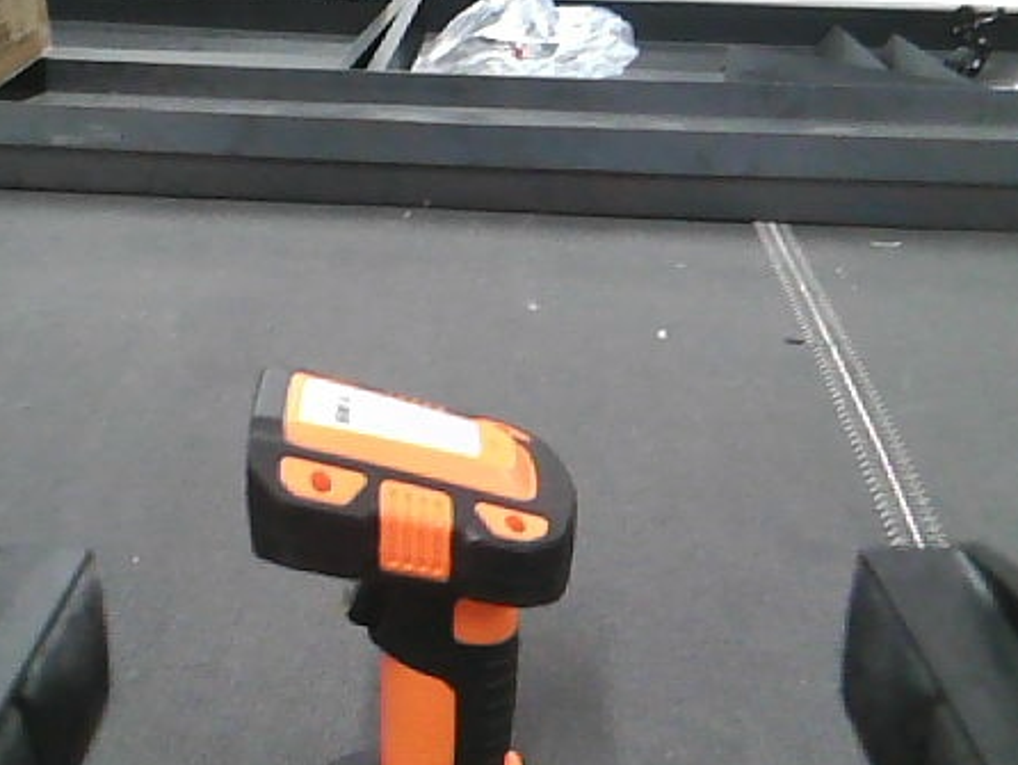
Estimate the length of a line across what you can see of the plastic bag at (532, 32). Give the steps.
Actual size ~ 28.4 cm
Opposite edges: (444, 30), (634, 35)
Apparent size = sqrt((634 - 444)**2 + (35 - 30)**2) = 190 px
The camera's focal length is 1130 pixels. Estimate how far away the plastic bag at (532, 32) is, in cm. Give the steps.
Depth = focal length * actual size / apparent size = 1130 * 28.4 / 190 = 168.9 cm
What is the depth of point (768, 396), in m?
0.69
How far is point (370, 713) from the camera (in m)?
0.47
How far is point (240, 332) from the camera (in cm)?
76.0
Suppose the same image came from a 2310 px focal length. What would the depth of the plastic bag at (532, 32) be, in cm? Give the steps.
Depth = focal length * actual size / apparent size = 2310 * 28.4 / 190 = 345.3 cm
